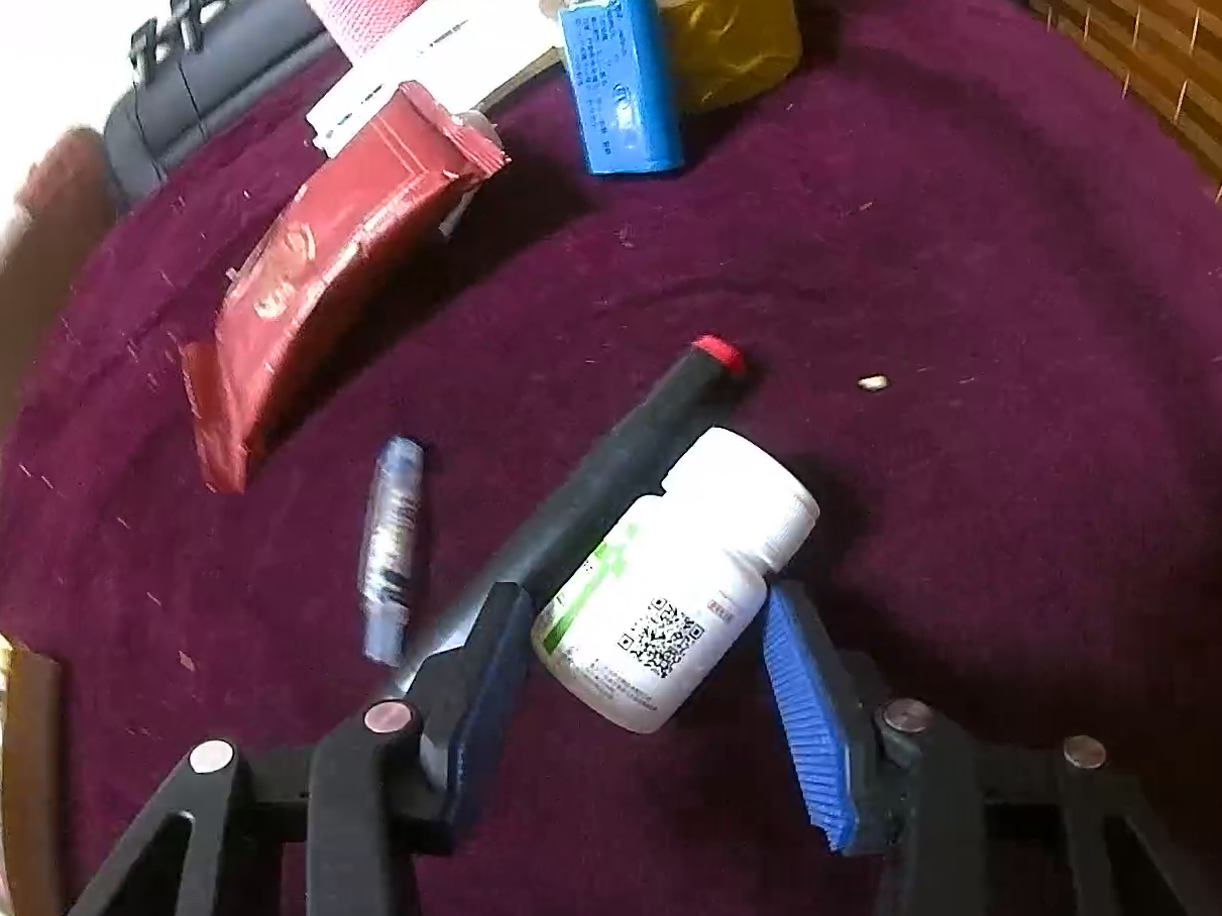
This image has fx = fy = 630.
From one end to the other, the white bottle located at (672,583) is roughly 5.8 cm.
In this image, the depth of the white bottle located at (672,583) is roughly 11.0 cm.
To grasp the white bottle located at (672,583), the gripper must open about 3.2 cm.
